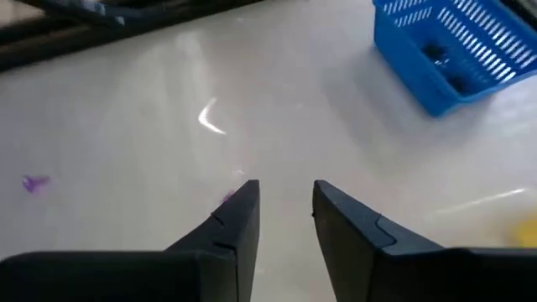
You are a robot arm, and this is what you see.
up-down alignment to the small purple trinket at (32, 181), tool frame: 8.2 centimeters down
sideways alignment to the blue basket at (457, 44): 21.9 centimeters to the right
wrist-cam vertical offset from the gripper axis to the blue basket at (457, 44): 6.1 centimeters up
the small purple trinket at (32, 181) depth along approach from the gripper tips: 17.2 centimeters
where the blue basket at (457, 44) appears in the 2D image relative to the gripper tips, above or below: above
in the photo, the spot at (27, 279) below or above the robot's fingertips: below
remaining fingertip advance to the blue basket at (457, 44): 25.7 centimeters
